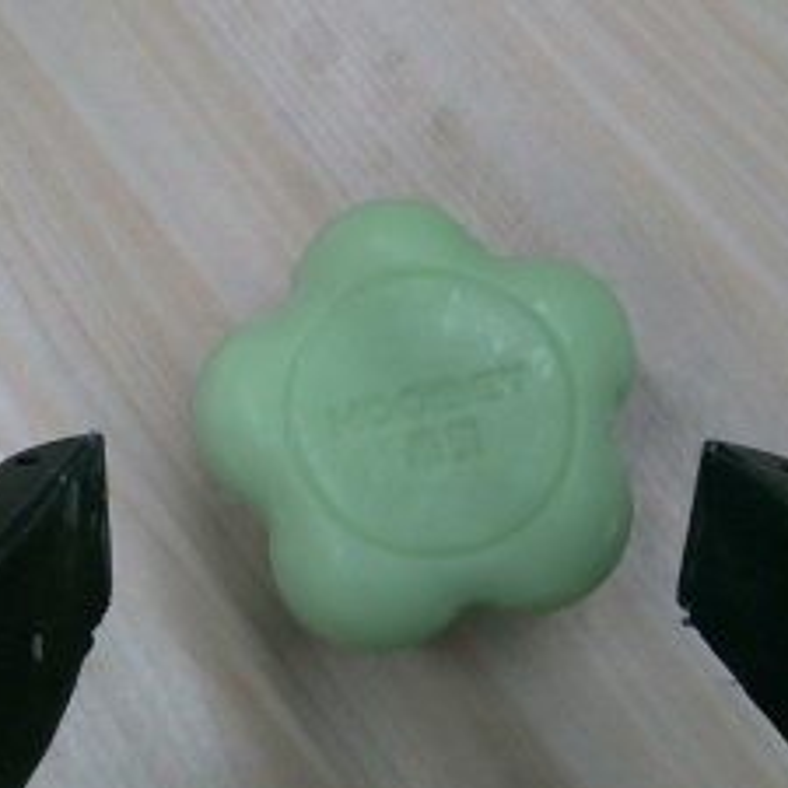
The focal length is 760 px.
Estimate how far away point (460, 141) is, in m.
0.14
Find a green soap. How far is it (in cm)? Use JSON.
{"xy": [411, 397], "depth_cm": 10.3}
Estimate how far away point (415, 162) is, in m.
0.14
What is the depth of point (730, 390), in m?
0.14
